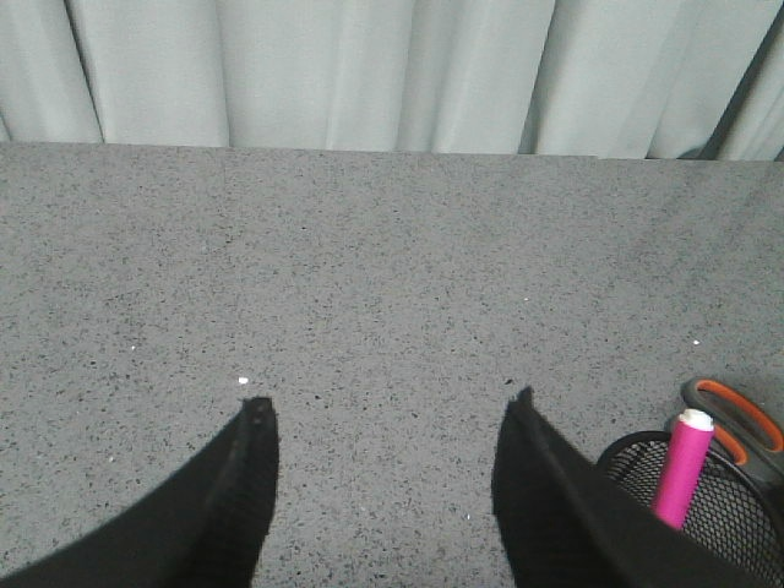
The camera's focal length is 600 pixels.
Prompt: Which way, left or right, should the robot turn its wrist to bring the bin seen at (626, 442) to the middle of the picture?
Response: right

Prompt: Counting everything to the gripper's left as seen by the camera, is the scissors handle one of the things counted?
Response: no

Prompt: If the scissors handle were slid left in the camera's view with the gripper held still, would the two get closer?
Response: yes

